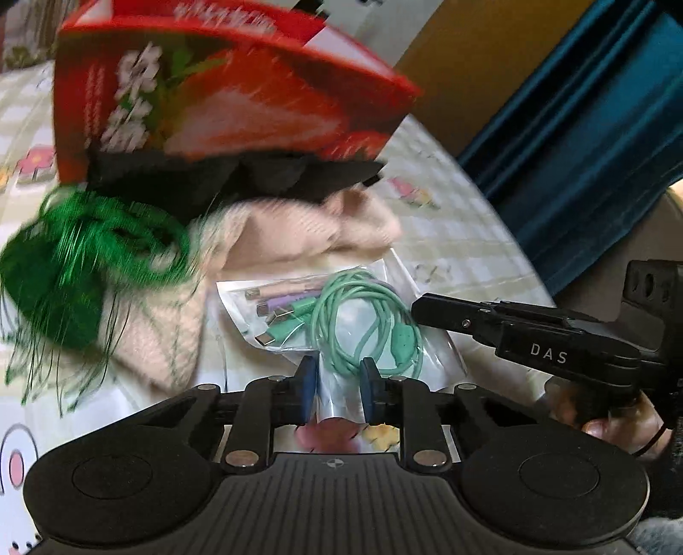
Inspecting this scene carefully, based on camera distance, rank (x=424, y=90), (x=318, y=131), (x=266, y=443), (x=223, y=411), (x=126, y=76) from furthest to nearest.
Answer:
(x=424, y=90), (x=318, y=131), (x=126, y=76), (x=223, y=411), (x=266, y=443)

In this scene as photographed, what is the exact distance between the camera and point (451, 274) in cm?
32.0

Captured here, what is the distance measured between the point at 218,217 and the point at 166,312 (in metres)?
0.054

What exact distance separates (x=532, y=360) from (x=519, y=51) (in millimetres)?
822

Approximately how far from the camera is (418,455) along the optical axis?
2.38 inches

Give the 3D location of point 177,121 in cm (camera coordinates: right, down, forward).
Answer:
(-10.7, -11.2, 17.4)

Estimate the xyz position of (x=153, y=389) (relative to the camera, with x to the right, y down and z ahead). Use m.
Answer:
(-0.091, 0.051, 0.135)

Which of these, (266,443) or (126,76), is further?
(126,76)

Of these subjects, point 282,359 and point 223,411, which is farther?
point 282,359

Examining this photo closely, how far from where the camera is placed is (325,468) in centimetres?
5.7

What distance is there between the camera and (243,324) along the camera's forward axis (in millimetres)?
157

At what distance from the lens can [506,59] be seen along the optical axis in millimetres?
564

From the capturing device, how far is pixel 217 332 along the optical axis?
167 mm

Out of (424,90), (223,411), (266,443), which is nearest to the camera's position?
(266,443)

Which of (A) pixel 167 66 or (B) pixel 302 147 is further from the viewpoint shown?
(B) pixel 302 147

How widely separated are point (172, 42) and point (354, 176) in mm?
149

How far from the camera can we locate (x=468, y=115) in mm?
718

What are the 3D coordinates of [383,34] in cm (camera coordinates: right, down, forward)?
(15.7, -83.1, 79.7)

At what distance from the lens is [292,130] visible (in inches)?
9.03

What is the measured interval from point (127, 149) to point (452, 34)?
73.0 cm

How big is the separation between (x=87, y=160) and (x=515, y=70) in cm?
90.4

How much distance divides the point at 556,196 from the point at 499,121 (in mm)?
266

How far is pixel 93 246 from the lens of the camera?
104mm
